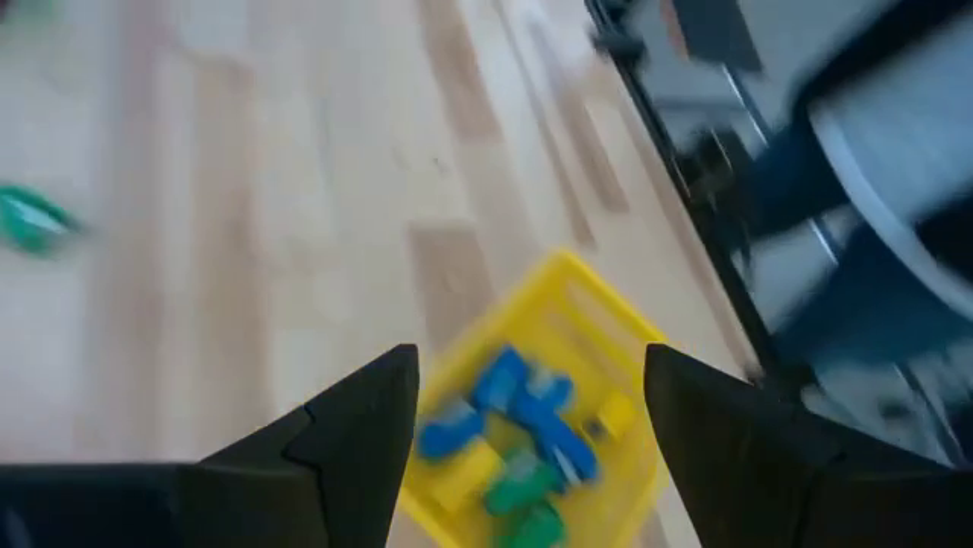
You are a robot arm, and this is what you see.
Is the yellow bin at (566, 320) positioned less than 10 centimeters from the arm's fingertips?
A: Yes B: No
B
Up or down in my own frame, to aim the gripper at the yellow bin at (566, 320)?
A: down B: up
A
